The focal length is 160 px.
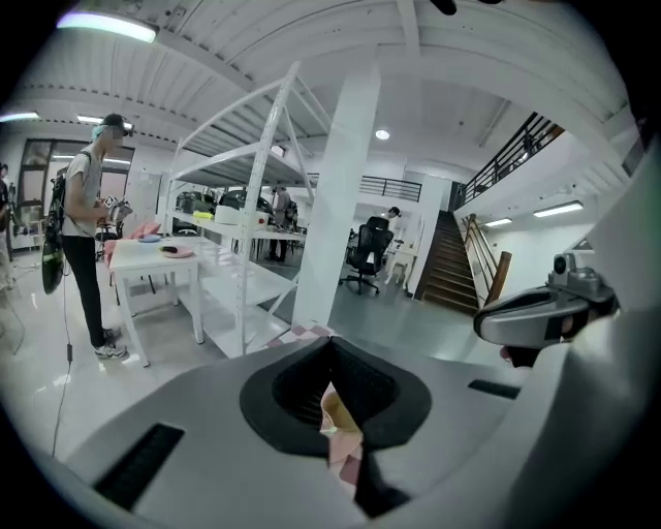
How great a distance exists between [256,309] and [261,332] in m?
0.369

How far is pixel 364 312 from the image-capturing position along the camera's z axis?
1816 millimetres

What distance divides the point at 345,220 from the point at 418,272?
2.128 meters

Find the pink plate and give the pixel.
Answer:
(333, 412)

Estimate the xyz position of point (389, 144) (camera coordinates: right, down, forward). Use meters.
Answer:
(2.325, -4.552, 4.920)

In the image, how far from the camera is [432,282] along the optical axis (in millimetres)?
2707

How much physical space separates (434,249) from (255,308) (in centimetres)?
273.2

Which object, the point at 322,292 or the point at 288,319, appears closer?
the point at 322,292

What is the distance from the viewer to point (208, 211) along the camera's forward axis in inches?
51.72

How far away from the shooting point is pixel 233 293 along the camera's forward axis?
0.882 metres

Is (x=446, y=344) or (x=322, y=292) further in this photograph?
(x=446, y=344)

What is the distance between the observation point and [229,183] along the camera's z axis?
141.7 centimetres

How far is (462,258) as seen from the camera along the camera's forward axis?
320.4cm

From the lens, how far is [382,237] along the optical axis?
2072 millimetres

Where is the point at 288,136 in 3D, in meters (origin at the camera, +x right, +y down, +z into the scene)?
(-0.354, -1.103, 1.127)

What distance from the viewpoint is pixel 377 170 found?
577.6 centimetres

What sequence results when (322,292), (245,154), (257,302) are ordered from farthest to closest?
(322,292)
(257,302)
(245,154)

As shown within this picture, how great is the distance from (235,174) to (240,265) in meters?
0.930
